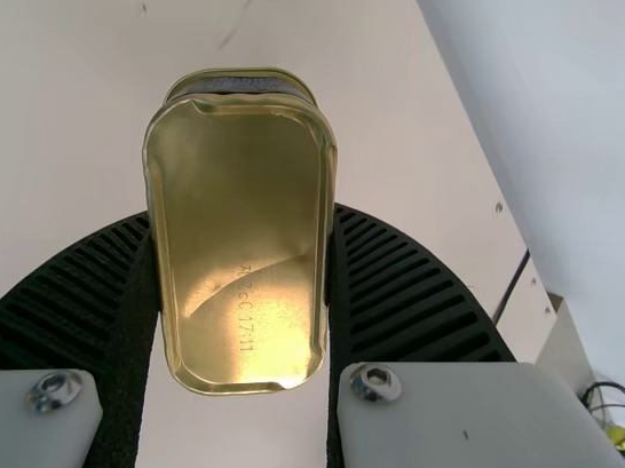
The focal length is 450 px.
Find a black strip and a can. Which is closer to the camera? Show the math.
Black strip: at (524, 259), depth ≈ 75.8 cm
Can: at (239, 155), depth ≈ 10.9 cm
Depths: 10.9 < 75.8
Closer to the camera: can
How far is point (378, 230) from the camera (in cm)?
11.7
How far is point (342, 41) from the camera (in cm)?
39.9
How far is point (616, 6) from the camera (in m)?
0.394
